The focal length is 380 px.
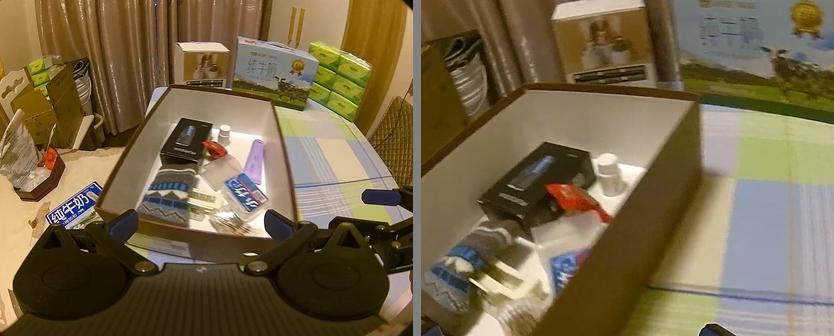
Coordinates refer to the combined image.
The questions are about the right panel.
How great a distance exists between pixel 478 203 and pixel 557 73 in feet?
4.209

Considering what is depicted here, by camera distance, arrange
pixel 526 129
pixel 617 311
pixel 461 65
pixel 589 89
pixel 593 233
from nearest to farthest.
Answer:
pixel 617 311
pixel 593 233
pixel 589 89
pixel 526 129
pixel 461 65

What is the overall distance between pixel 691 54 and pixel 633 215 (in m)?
0.370

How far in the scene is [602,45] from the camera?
21.43 inches

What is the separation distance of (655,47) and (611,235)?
52.23 inches

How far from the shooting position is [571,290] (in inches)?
8.95

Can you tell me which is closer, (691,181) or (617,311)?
(617,311)

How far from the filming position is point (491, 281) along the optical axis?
0.347 metres

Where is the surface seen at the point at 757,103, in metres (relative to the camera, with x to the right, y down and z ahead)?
(0.202, -0.104, 0.583)

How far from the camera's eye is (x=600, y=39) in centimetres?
53.8

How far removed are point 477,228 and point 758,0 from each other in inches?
18.44

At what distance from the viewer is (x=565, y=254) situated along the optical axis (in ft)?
1.183

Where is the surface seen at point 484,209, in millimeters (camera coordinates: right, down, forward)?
(-166, 46, 436)

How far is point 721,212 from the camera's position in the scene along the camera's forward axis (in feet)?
1.392

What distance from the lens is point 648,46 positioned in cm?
54.5

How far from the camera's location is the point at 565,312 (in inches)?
8.89

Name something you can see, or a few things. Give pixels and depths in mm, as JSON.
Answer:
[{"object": "checked tablecloth", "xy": [832, 236], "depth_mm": 373}]

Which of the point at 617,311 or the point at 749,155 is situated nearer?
the point at 617,311
